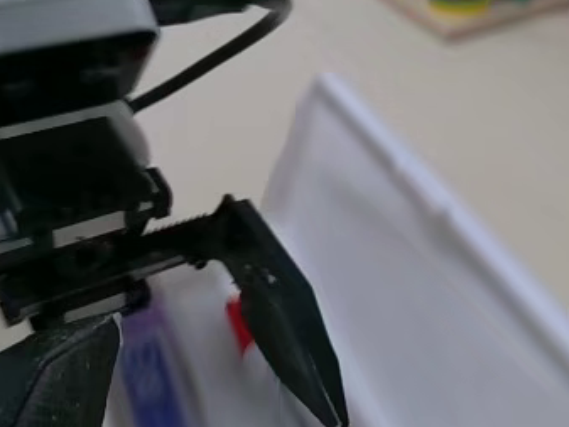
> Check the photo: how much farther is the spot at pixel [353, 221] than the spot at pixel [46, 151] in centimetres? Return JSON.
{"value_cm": 8.5}
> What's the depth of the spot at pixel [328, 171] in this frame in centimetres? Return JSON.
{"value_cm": 27.6}
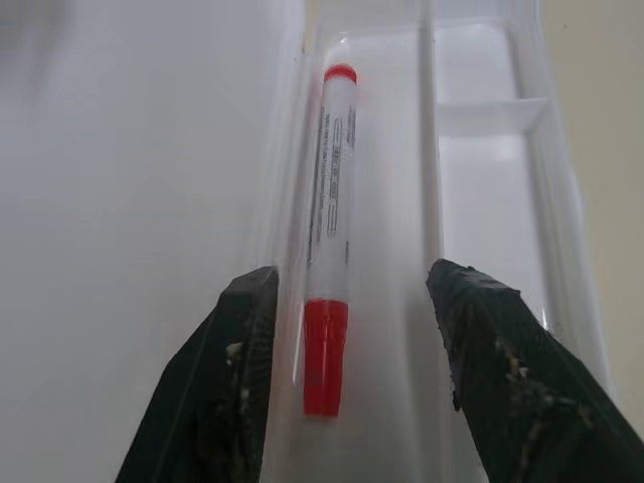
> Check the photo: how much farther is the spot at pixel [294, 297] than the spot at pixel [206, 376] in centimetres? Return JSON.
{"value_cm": 7.0}
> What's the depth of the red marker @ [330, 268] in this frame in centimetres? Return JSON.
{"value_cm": 12.9}
